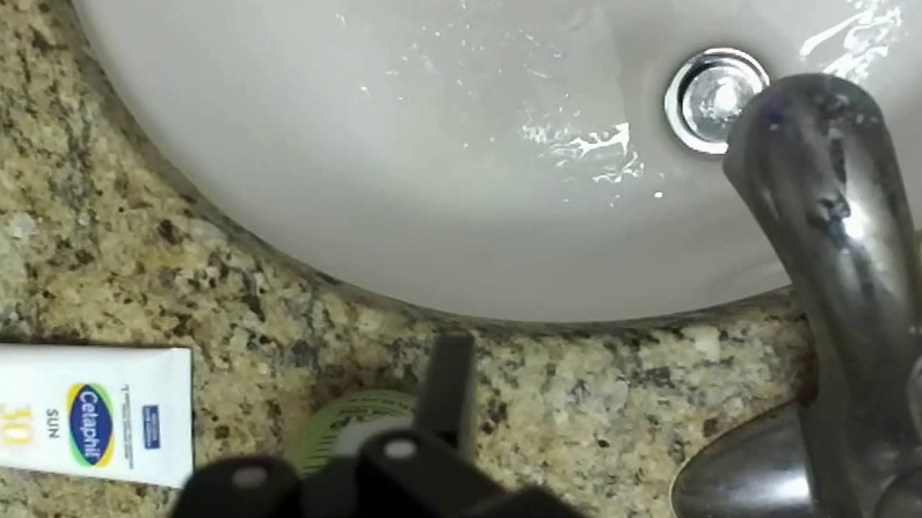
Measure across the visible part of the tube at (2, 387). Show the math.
Real size ≈ 4.6 cm
Edge pixels: (0, 466), (4, 344)
Size in the image = sqrt((4 - 0)^2 + (466 - 344)^2) = 122 px
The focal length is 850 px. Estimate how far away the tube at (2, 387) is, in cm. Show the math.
Distance = focal length * real size / size in the image = 850 * 4.6 / 122 = 32.0 cm
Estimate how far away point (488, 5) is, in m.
0.282
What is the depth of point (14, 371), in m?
0.306
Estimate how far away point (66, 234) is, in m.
0.303
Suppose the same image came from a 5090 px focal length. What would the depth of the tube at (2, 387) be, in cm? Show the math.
Distance = focal length * real size / size in the image = 5090 * 4.6 / 122 = 191.9 cm
